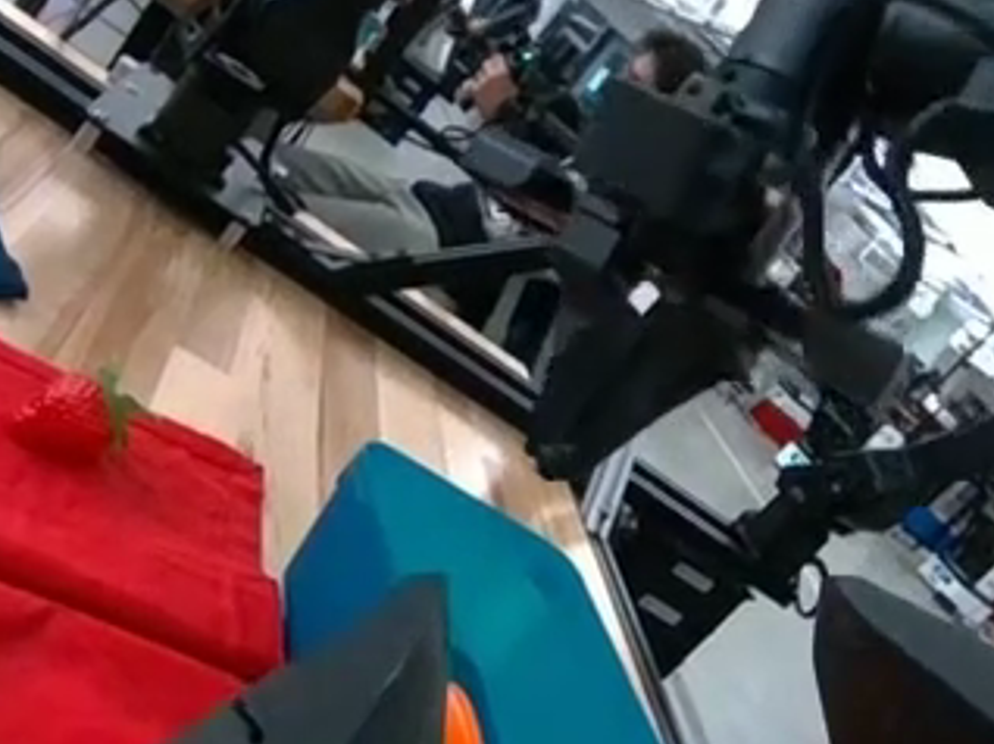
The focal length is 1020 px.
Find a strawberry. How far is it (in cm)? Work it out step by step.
Position in the image: (70, 414)
Opposite edges: (44, 455), (117, 387)
Size in the image = √((117 − 44)² + (455 − 387)²) = 100 px
True size ≈ 3.7 cm
Depth = focal length × true size ÷ size in the image = 1020 × 3.7 ÷ 100 = 37.7 cm
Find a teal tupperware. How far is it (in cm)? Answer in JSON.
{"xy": [492, 617], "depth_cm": 48.6}
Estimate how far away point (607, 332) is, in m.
0.371
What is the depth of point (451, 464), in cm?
67.6
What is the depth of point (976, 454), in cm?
86.4
